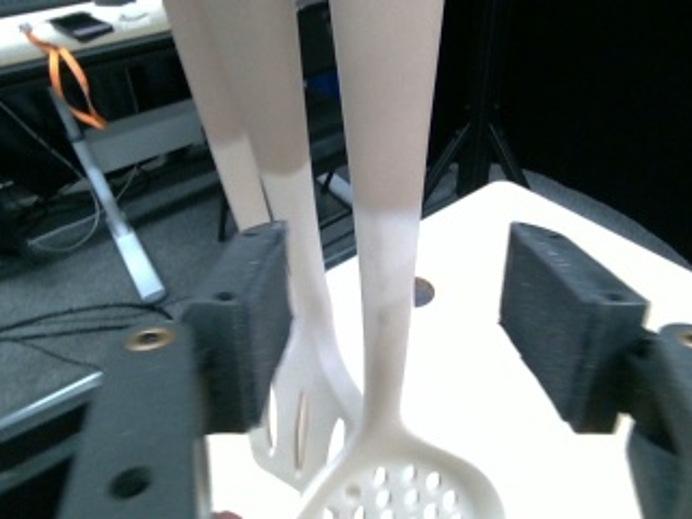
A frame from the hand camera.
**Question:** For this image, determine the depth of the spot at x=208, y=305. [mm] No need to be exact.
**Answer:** ~78 mm

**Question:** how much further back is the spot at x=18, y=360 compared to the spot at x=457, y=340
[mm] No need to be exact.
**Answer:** ~866 mm

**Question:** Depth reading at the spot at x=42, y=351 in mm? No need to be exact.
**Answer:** ~1338 mm

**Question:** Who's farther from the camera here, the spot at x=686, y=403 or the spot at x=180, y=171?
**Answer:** the spot at x=180, y=171

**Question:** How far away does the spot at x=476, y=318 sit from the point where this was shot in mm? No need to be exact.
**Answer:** ~474 mm

